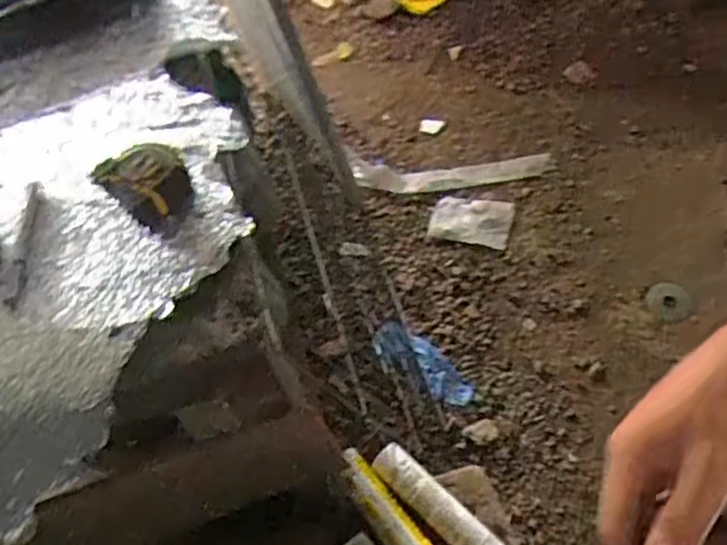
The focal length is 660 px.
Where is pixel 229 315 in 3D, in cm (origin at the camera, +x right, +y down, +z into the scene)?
(-11.0, 3.5, 53.7)

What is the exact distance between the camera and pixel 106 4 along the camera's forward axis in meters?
0.76

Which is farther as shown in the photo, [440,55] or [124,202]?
[440,55]

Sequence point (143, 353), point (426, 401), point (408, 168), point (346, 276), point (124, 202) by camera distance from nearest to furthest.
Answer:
point (143, 353) < point (124, 202) < point (426, 401) < point (346, 276) < point (408, 168)

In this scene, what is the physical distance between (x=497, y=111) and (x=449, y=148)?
0.24 m

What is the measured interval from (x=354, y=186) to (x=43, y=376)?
1.28m

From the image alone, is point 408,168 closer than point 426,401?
No

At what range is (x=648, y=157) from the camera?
1818mm

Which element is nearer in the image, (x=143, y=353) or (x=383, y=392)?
(x=143, y=353)

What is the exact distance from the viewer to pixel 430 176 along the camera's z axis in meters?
1.77

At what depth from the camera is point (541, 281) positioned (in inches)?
62.73

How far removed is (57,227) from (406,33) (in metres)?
1.69

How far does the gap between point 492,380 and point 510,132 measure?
77.5 centimetres

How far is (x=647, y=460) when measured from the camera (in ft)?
1.17

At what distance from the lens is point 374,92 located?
6.444 ft

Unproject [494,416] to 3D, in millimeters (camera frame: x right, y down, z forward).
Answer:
(281, 311, 1409)

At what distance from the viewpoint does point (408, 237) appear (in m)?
1.67

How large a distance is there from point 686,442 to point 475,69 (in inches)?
71.15

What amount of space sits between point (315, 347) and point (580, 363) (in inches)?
23.51

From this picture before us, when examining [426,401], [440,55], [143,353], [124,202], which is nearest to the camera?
[143,353]

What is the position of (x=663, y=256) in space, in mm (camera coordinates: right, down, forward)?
(732, -39, 1598)

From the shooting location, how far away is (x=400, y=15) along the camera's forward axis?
2114 mm

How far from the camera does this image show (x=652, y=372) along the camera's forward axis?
4.771 feet
